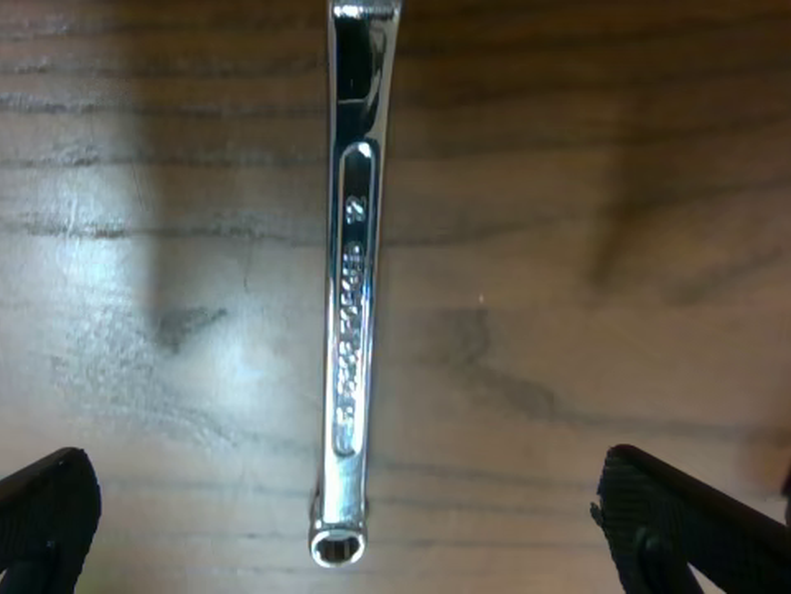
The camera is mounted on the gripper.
**Across and up/down, how far is the chrome wrench located at 355,141 from where the TCP is pointing?**
0 inches to the right and 2 inches up.

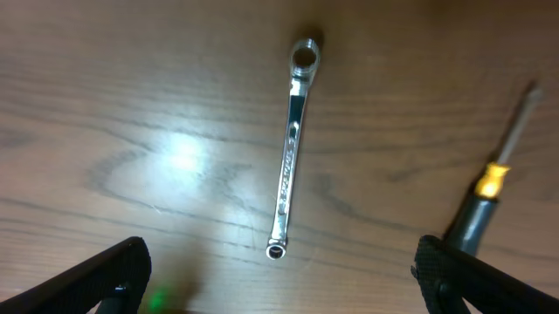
**Across and up/down, how far is the thin metal shaft located at 533,96 from where the TCP is pointing?**
6 inches to the right and 1 inch up.

